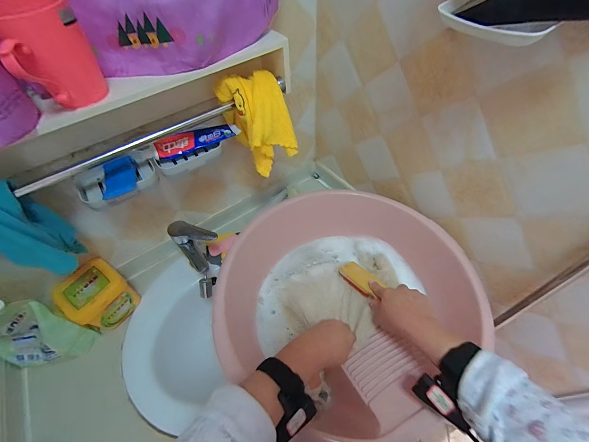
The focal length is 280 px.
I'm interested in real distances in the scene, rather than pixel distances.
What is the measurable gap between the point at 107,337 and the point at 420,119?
0.831 meters

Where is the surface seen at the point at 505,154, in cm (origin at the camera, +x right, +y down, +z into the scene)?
(32.8, -10.3, 43.6)

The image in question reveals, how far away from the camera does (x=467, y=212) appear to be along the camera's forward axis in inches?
21.13

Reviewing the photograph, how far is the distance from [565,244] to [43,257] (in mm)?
811

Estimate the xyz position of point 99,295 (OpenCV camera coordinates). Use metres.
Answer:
(-0.405, 0.154, 0.582)

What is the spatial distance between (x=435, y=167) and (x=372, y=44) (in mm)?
259

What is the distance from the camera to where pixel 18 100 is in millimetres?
332

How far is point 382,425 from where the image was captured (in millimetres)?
391

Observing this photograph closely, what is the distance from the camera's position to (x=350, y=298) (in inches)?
22.55

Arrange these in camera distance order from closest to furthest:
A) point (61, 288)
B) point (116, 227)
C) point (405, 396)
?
1. point (405, 396)
2. point (61, 288)
3. point (116, 227)

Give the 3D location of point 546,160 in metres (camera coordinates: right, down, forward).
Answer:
(0.354, -0.085, 0.394)

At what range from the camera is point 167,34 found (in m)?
0.386

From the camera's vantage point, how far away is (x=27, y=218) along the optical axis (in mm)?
424

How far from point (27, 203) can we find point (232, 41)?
41.0 centimetres

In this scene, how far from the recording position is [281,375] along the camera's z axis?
0.325m

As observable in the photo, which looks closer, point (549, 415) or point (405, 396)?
point (549, 415)

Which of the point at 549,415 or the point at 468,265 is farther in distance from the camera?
the point at 468,265

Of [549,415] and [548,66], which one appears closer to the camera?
[549,415]

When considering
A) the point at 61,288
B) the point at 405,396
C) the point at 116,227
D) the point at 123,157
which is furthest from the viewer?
the point at 116,227

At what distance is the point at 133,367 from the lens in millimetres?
592

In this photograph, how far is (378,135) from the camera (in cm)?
63.1

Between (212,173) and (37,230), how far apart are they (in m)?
0.360

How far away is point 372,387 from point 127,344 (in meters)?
0.524
